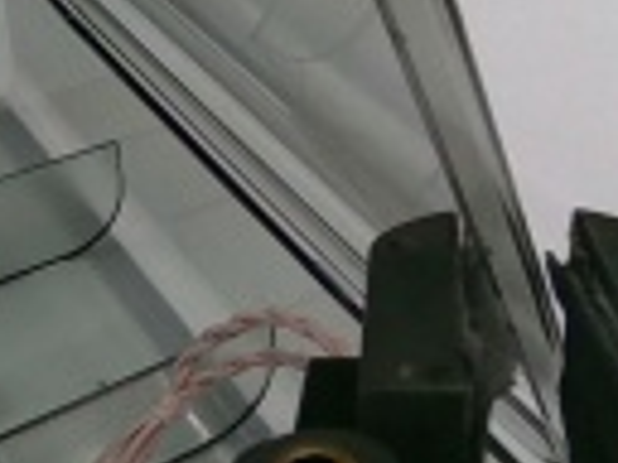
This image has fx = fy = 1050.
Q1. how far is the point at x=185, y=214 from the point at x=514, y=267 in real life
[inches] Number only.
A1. 4.5

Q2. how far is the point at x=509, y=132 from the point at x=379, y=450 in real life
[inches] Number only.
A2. 8.0

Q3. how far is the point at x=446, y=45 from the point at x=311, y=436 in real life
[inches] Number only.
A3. 1.3

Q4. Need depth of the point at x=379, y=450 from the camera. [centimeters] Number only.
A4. 7.2

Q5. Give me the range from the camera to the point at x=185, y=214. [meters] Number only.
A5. 0.198

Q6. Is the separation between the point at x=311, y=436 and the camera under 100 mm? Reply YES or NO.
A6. YES

